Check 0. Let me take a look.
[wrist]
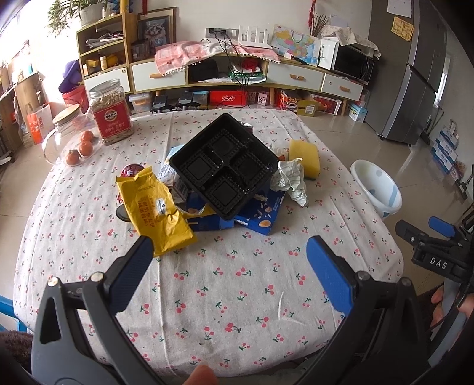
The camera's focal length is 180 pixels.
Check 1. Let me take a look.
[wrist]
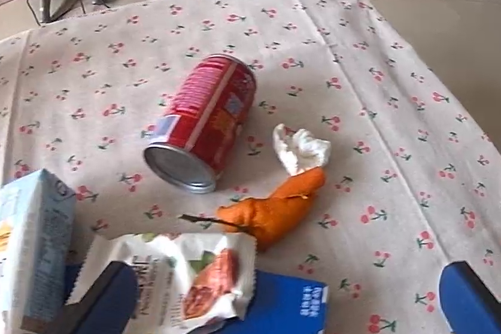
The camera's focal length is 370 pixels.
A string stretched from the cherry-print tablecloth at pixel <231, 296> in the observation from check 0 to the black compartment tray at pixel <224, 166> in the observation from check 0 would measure 7 inches.
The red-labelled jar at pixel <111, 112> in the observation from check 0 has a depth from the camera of 13 inches.
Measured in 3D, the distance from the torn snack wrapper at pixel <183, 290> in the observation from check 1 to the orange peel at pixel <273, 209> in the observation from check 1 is 3 inches.
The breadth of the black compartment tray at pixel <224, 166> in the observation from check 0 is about 5 inches.
